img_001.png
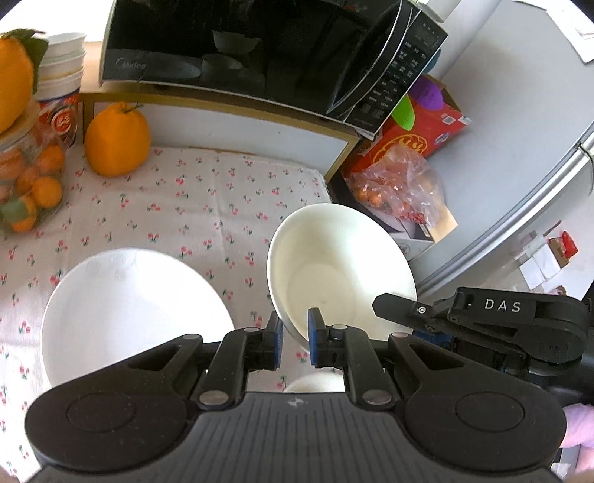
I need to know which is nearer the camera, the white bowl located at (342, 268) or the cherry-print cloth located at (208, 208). The white bowl sits closer.
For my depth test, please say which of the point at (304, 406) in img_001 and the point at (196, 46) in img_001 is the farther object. The point at (196, 46) in img_001 is further.
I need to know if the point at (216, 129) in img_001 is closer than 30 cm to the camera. No.
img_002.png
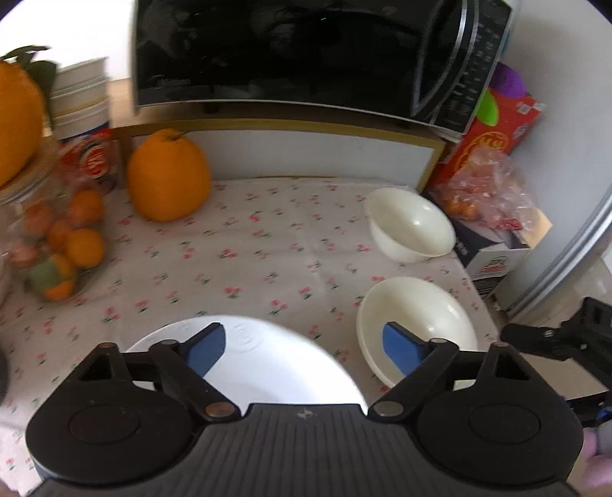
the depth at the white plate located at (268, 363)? Close to 18.2 cm.
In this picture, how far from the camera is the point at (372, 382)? 22.0 cm from the camera.
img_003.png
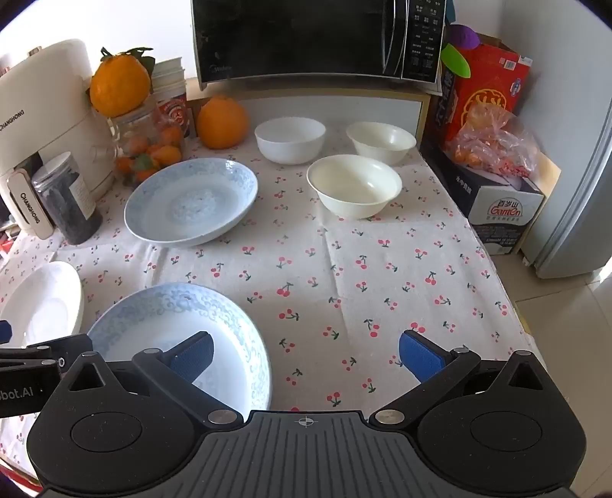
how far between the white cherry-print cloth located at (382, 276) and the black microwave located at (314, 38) Roughly 41.7 cm.
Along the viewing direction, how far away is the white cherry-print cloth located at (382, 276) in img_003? 28.4 cm from the camera.
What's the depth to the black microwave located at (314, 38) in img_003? 38.0 cm from the camera.
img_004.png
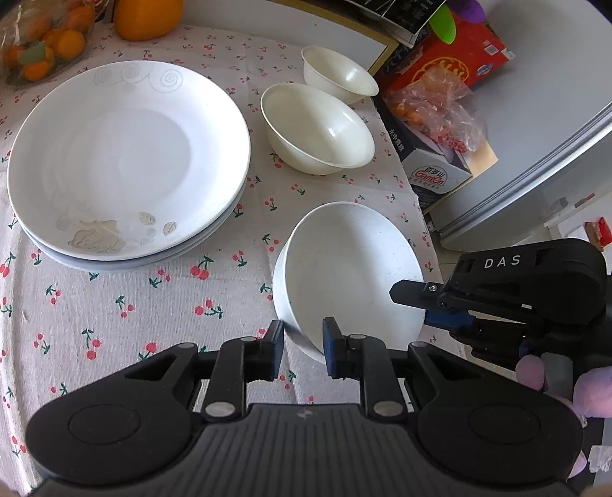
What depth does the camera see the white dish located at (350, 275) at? 19.5 cm from the camera.
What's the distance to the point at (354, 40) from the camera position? 39.4 cm, roughly.
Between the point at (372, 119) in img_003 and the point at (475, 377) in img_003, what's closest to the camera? The point at (475, 377) in img_003 sits closer.
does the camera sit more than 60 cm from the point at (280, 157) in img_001 No.
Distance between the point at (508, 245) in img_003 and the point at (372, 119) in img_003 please Roughly 54.6 cm in a straight line.
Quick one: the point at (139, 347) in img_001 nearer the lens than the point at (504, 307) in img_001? No.
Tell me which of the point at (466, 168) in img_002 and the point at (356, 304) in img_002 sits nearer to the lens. The point at (356, 304) in img_002 is closer to the camera.
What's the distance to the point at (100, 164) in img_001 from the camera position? Close to 27.1 cm.
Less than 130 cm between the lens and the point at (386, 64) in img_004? Yes.
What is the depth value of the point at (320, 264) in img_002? About 29.4 cm.
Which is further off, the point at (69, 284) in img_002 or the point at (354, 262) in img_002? The point at (354, 262) in img_002 is further away.
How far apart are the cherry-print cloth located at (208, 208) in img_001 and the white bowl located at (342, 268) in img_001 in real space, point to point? Looks like 22.1 cm.
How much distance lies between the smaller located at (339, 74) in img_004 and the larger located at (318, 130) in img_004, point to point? Somewhere around 15.1 cm.
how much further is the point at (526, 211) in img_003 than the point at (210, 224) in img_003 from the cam 27.2 cm more distance.
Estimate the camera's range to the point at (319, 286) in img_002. Estimated at 27.5 cm.
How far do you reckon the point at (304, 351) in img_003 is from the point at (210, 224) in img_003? Looks like 18.8 cm.
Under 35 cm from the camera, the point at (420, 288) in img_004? Yes.
